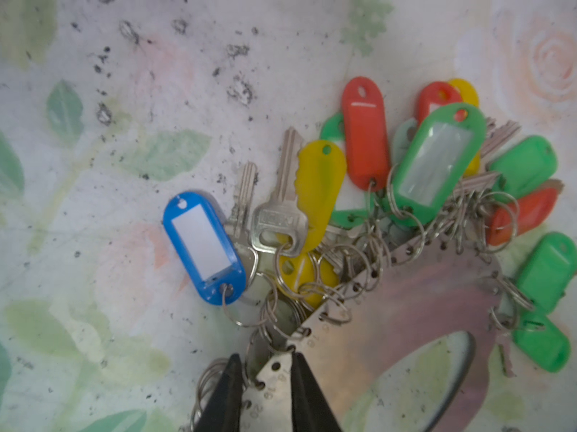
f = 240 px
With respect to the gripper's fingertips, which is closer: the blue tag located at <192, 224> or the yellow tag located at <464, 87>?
the blue tag
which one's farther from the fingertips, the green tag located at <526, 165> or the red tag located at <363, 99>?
the green tag
